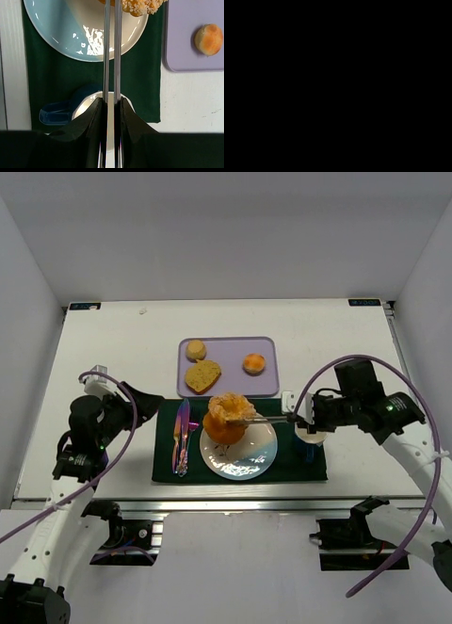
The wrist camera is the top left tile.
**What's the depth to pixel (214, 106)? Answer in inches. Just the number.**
17.2

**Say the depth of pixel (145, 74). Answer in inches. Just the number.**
13.3

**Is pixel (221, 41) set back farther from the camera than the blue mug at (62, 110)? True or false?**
true

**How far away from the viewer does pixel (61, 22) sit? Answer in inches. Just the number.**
11.0

